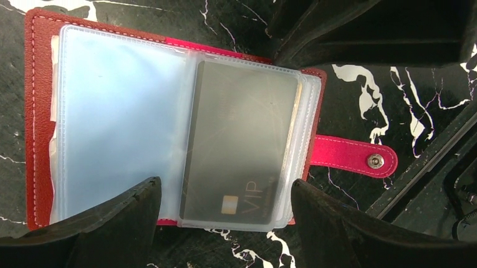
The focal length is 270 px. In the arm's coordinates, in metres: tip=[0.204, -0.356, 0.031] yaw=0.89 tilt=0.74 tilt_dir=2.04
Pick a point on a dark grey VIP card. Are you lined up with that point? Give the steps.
Dark grey VIP card: pixel (245, 96)
Going straight down, the gripper lands at: (224, 184)
Gap right in the picture ≈ 0.011 m
Gap up in the picture ≈ 0.047 m
Picture right, in the arm's axes = (cos(yaw), sin(yaw)) = (cos(0.89), sin(0.89)) = (0.629, 0.777)
Picture up, in the arm's axes = (-sin(yaw), cos(yaw)) = (-0.777, 0.629)
Move = gap right × picture right + gap up × picture up = 0.011 × (0.629, 0.777) + 0.047 × (-0.777, 0.629) = (-0.030, 0.038) m
New position = tip + move = (0.204, -0.356) + (-0.030, 0.038) = (0.174, -0.318) m
Distance to move = √((-0.030)² + 0.038²) = 0.048 m
Lined up (within 0.02 m)? 0.048 ≥ 0.02, so no
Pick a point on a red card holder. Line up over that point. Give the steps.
Red card holder: pixel (333, 152)
Going straight down, the gripper lands at: (224, 184)
Gap right in the picture ≈ 0.082 m
Gap up in the picture ≈ 0.010 m
Picture right, in the arm's axes = (cos(yaw), sin(yaw)) = (cos(0.89), sin(0.89)) = (0.629, 0.777)
Picture up, in the arm's axes = (-sin(yaw), cos(yaw)) = (-0.777, 0.629)
Move = gap right × picture right + gap up × picture up = 0.082 × (0.629, 0.777) + 0.010 × (-0.777, 0.629) = (0.044, 0.070) m
New position = tip + move = (0.204, -0.356) + (0.044, 0.070) = (0.248, -0.286) m
Distance to move = √(0.044² + 0.070²) = 0.083 m
Lined up already (within 0.02 m)? 0.083 ≥ 0.02, so no
